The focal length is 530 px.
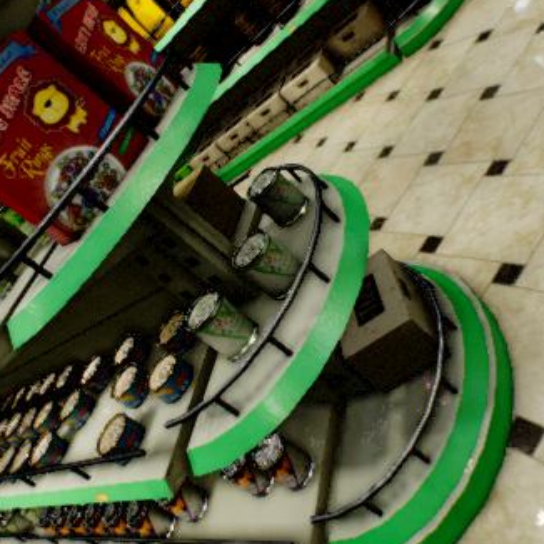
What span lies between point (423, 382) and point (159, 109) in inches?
48.0

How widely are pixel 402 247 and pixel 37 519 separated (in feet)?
7.95

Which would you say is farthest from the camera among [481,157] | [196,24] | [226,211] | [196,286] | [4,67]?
[196,24]

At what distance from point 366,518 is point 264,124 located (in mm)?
3485

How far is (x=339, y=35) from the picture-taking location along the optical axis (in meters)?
4.10

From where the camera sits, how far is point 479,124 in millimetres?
2788

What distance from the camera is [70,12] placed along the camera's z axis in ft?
4.33

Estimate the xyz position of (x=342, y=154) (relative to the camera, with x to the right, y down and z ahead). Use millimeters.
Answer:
(460, -813, 3685)

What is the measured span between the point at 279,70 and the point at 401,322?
3.59 metres

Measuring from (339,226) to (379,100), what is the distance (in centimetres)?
245

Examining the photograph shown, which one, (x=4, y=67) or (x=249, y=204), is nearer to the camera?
(x=4, y=67)

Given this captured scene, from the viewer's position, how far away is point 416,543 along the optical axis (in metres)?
1.63

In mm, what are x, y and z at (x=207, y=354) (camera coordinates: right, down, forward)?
(-217, 261, 1735)

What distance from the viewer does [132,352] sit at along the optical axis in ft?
6.55

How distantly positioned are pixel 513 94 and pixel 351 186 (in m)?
1.42

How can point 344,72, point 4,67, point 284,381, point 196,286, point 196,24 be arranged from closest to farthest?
point 4,67
point 284,381
point 196,286
point 344,72
point 196,24

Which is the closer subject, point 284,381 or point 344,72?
point 284,381

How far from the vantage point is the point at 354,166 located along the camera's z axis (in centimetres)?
346

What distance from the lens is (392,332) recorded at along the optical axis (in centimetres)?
179

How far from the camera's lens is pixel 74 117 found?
47.1 inches

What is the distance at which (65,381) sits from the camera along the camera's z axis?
2331 millimetres

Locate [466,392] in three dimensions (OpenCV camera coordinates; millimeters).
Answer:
(571, 356, 1753)

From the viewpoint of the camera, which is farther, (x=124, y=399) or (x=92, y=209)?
(x=124, y=399)
